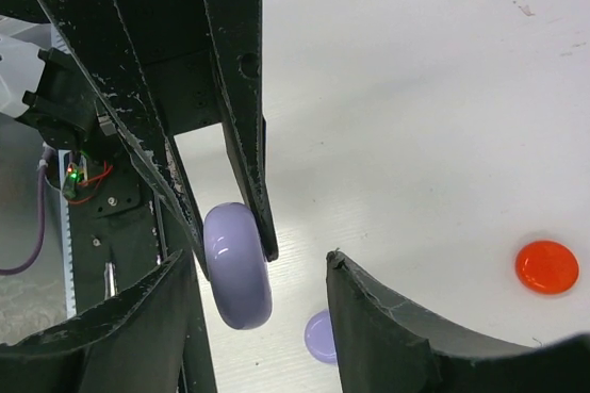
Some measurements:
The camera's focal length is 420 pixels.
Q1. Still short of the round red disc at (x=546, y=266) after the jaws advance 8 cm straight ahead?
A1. Yes.

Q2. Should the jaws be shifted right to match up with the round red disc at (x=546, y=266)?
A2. Yes.

